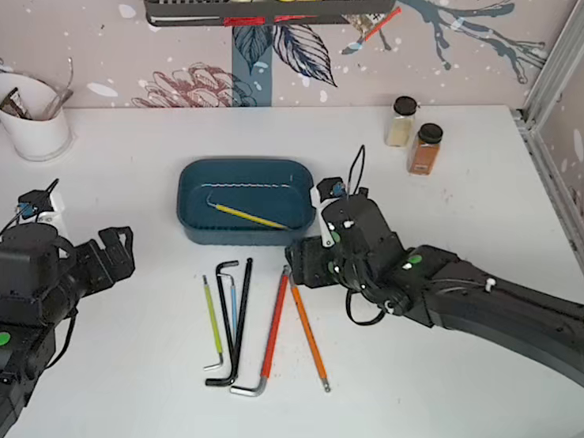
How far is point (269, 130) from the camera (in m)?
1.213
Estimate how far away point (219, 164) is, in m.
1.067
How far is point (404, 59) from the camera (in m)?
1.203
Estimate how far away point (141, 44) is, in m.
1.163
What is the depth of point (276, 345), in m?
0.911
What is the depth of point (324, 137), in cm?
120.5
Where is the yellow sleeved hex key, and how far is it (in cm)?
(207, 194), 109.2 cm
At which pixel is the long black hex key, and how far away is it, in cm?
(249, 263), 100.5 cm
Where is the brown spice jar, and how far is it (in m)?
(423, 161), 1.101 m
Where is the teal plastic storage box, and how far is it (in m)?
(266, 202), 1.091 m
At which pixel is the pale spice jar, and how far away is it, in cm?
(400, 133), 115.9 cm
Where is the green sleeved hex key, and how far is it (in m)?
(212, 315), 0.946 m
